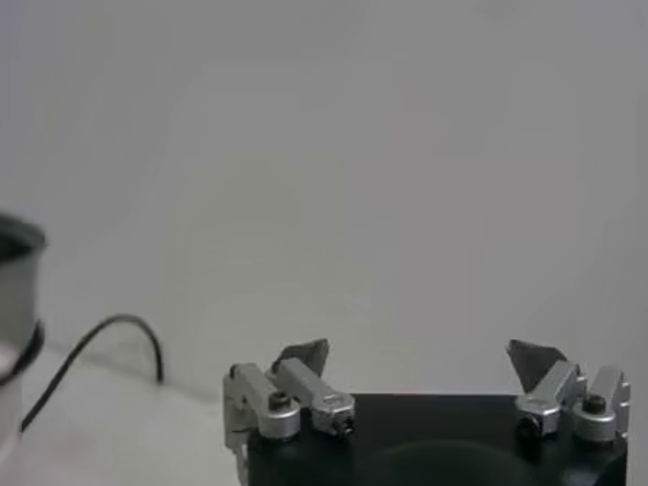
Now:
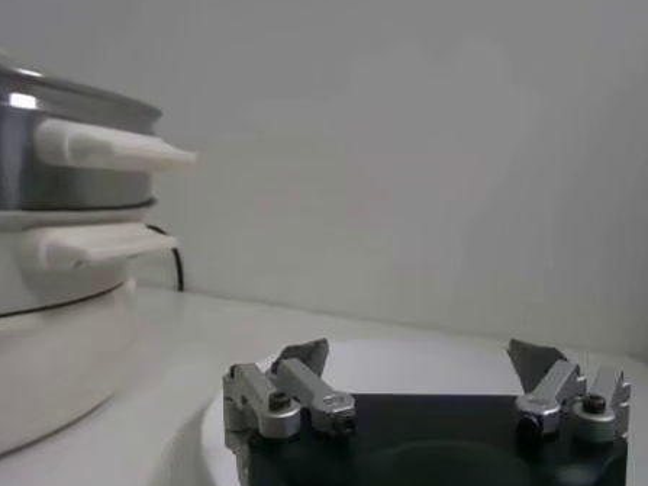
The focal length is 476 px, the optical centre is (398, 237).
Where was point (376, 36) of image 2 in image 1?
[391, 117]
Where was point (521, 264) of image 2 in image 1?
hidden
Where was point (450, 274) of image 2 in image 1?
hidden
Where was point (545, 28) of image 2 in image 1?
[622, 114]
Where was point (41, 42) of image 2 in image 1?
[40, 107]
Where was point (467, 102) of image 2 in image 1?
[504, 207]
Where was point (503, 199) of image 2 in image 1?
[545, 339]
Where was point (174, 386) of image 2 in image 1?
out of view
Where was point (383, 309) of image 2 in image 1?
hidden
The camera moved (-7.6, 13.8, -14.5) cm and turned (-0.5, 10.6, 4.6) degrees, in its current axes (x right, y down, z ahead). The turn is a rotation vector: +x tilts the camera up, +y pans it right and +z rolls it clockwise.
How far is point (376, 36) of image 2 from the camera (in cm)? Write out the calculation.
In image 1: (391, 117)
Lens distortion: small
Corrected for the turn = (391, 117) rotated by (0.5, -10.6, -4.6) degrees = (291, 114)
Disparity in x = 291 − 376 = -85 px
Pixels from centre = 291 − 398 = -107 px
Depth = (focal length × move right − pixels from centre × move ahead) ÷ disparity = (476 × (-7.6) − (-107) × (-14.5)) ÷ (-85) = (-3617.6 − 1551.5) ÷ (-85) = -5169.1 ÷ (-85) = 60.8 cm
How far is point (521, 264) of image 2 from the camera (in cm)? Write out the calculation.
In image 1: hidden, so can't triangulate
Estimated depth ≈ 64.5 cm
